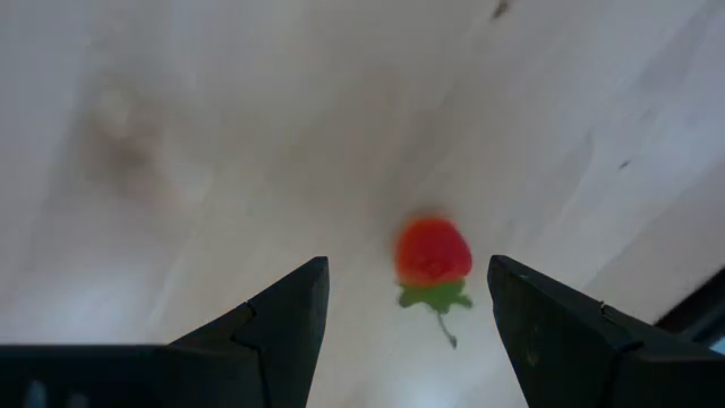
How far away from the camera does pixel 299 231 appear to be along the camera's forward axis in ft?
0.427

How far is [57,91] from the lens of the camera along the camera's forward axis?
0.106 m

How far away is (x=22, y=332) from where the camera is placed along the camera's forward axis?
0.141 meters

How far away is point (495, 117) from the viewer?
4.63 inches

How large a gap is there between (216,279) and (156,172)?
0.144 ft

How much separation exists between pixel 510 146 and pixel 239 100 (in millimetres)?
88

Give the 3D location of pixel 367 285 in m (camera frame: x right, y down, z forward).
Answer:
(0.001, 0.030, 0.142)

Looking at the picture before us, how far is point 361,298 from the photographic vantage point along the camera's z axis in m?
0.145

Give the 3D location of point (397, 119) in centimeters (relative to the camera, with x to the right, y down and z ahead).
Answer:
(1.0, -2.8, 11.6)

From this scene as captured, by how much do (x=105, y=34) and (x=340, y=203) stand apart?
8.3cm

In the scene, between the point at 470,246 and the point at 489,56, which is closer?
the point at 489,56

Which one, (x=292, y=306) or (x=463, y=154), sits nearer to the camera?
(x=292, y=306)

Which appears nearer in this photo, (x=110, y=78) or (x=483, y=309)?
(x=110, y=78)

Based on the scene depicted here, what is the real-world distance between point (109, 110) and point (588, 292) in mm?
186

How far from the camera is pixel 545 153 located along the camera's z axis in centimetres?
12.4

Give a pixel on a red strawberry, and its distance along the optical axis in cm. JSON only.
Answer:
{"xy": [432, 252], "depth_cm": 13.2}

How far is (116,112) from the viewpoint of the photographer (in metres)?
0.109

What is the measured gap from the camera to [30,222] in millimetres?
122
